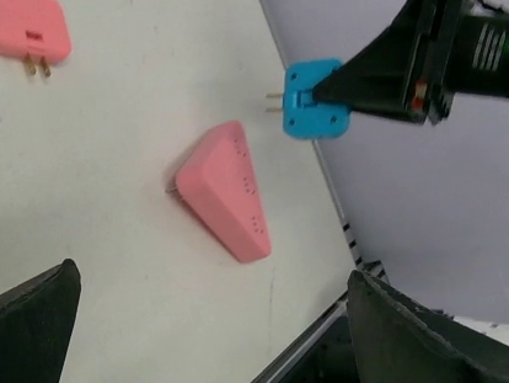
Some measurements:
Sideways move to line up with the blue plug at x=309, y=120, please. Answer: right 0.067 metres
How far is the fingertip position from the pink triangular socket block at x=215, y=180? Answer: 0.296 metres
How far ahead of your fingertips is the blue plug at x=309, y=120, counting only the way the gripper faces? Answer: 0.240 metres
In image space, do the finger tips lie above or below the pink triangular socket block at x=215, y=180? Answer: below
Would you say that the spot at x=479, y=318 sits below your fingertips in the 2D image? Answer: yes
